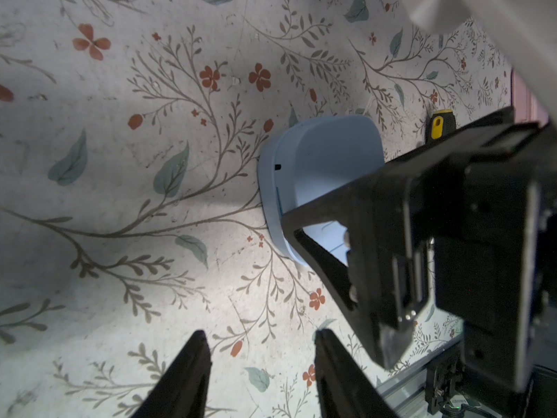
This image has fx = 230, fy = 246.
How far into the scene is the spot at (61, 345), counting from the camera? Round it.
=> The spot at (61, 345) is at a depth of 4in.
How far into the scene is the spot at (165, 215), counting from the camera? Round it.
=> The spot at (165, 215) is at a depth of 5in.
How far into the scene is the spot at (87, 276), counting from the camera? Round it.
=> The spot at (87, 276) is at a depth of 4in.
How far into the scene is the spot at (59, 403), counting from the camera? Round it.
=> The spot at (59, 403) is at a depth of 4in.
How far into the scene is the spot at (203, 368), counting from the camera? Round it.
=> The spot at (203, 368) is at a depth of 3in.
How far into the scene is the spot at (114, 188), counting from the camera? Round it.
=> The spot at (114, 188) is at a depth of 4in.
